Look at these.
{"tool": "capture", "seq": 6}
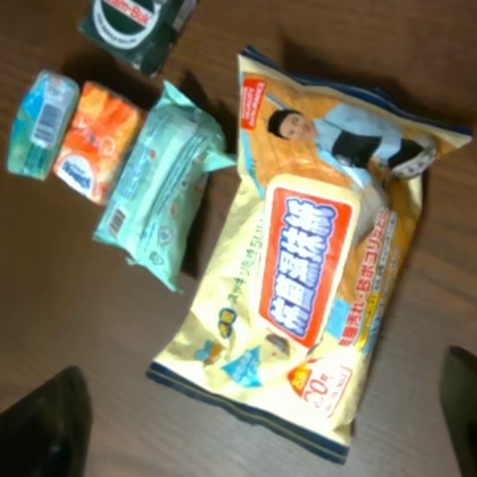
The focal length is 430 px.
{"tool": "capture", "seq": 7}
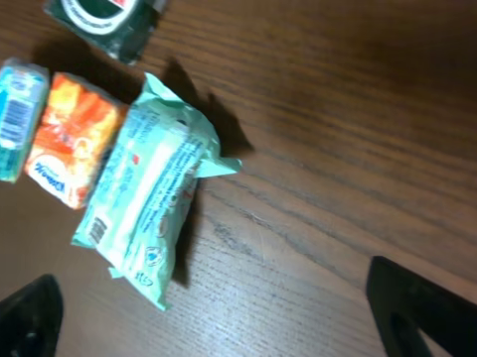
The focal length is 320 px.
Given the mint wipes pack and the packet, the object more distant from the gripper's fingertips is the packet.
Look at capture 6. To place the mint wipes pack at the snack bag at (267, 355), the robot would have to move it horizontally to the right in the image.
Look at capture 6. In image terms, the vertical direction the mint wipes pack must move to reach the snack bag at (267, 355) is down.
